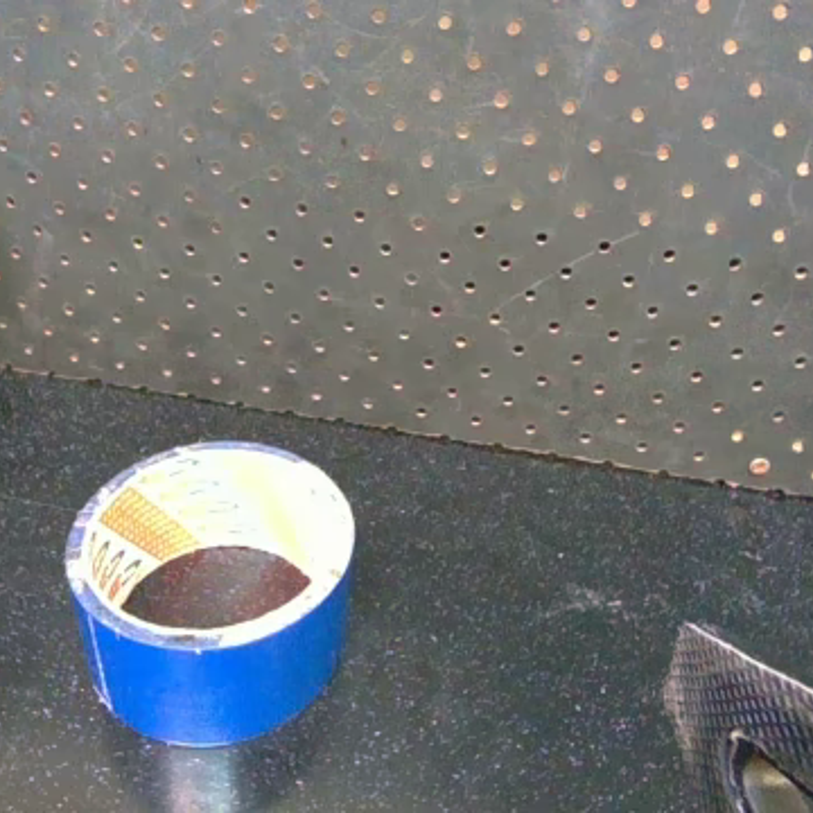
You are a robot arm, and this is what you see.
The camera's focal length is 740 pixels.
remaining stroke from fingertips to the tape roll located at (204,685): 7.3 cm
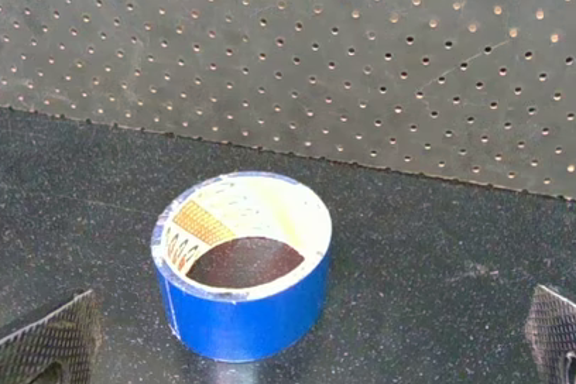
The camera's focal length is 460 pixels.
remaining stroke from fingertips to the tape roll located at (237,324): 7.3 cm
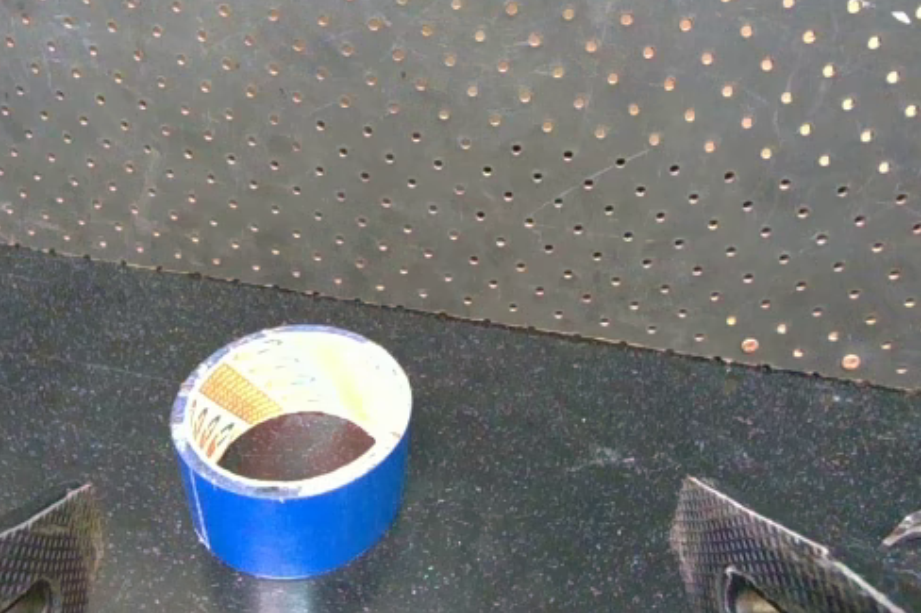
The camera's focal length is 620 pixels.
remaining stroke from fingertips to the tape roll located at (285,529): 7.3 cm
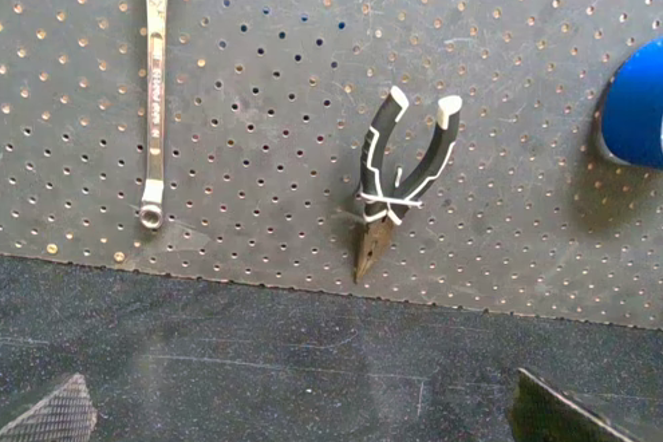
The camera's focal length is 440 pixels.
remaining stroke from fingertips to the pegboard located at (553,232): 27.5 cm
